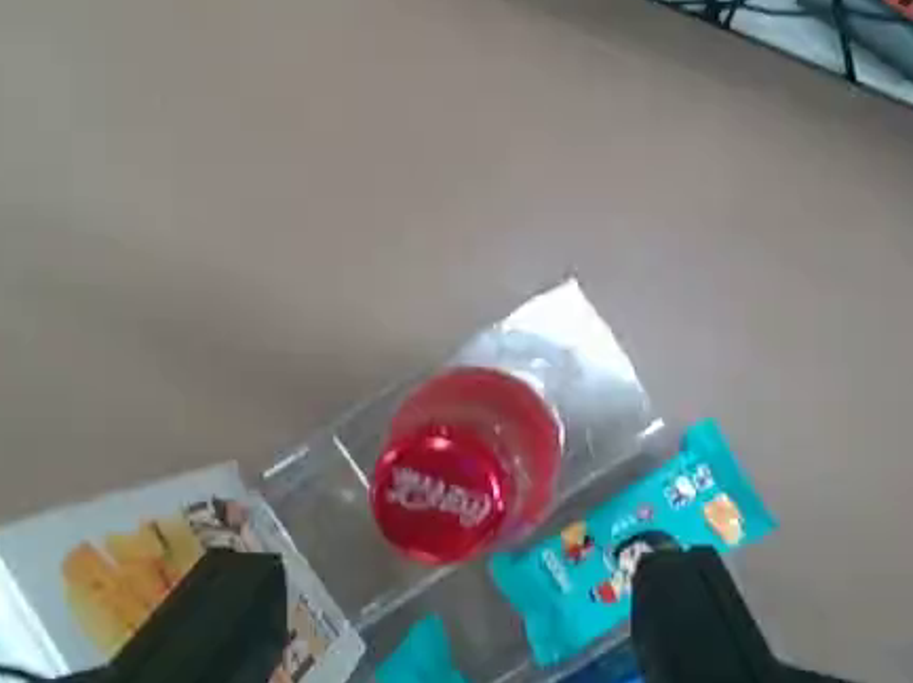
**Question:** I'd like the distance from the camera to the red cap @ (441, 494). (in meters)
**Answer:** 0.159 meters

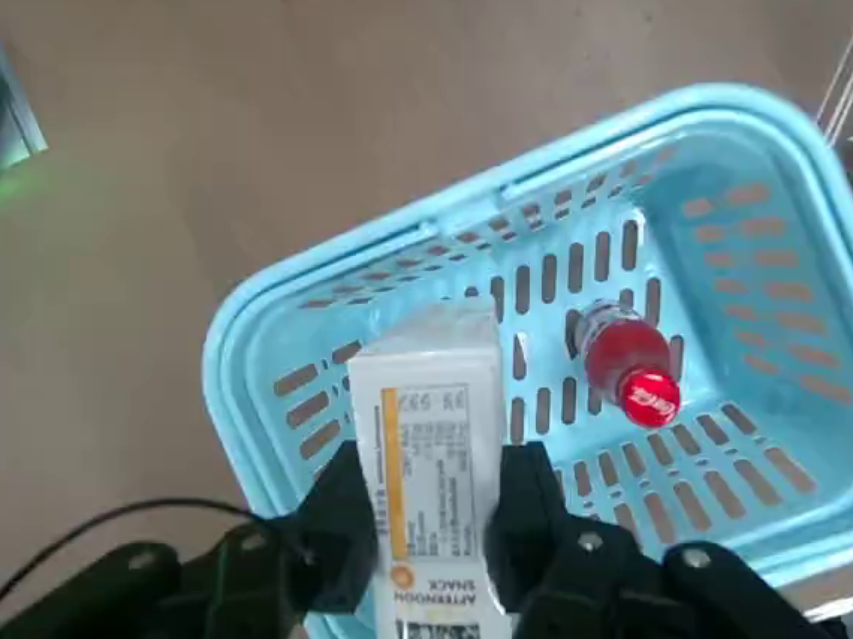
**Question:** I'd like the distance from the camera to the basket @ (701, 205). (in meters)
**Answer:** 0.371 meters

